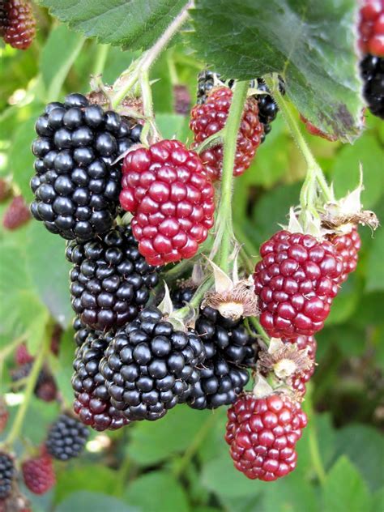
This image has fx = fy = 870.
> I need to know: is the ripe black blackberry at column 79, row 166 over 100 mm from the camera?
Yes.
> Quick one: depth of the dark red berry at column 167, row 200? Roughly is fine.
About 169 mm.
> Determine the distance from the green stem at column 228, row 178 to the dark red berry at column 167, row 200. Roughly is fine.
About 23 mm.
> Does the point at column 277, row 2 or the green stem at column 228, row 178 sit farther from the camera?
The green stem at column 228, row 178.
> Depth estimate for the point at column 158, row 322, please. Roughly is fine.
About 178 mm.
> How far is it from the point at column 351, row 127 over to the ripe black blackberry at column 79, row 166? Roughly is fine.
About 52 mm.
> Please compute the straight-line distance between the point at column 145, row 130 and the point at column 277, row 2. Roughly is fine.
About 37 mm.
